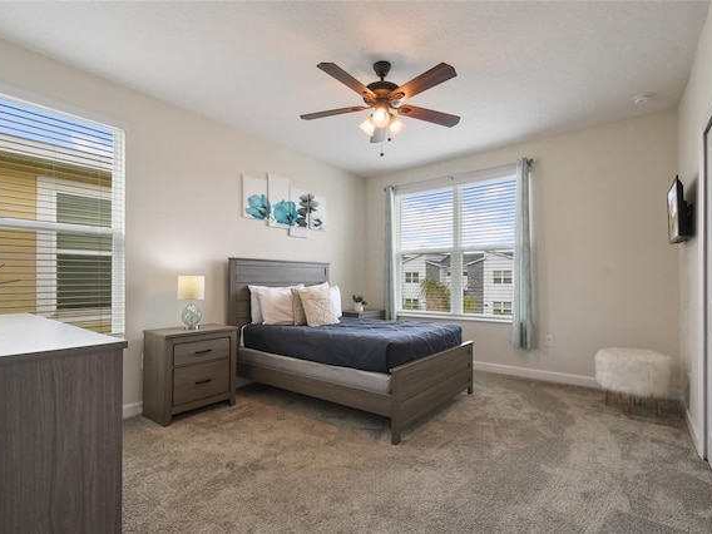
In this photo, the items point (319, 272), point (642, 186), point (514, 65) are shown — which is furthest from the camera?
point (319, 272)

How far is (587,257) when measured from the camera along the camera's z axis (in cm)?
397

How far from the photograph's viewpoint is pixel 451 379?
11.0 ft

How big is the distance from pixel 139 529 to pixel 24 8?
9.93 feet

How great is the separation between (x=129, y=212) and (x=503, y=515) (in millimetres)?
3473

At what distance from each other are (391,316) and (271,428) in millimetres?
2816

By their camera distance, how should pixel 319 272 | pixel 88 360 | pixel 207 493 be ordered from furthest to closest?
1. pixel 319 272
2. pixel 207 493
3. pixel 88 360

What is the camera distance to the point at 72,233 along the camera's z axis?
3.01 meters

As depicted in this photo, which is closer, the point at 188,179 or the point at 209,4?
the point at 209,4

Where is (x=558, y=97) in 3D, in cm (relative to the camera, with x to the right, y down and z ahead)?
(181, -152, 330)

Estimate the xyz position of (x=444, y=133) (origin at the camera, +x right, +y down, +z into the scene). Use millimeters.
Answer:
(975, -1468, 4096)

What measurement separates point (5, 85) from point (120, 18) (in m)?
1.04

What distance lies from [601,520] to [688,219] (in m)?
2.18

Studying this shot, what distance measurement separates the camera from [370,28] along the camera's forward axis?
94.8 inches

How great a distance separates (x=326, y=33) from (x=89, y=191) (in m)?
2.27

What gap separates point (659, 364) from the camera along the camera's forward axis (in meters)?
2.95

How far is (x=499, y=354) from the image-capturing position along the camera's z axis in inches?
178

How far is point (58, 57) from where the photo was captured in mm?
2851

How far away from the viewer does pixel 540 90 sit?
10.4 ft

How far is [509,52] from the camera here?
264 cm

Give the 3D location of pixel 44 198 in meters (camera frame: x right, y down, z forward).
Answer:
(-2.34, -0.51, 2.88)

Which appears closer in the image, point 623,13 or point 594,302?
point 623,13
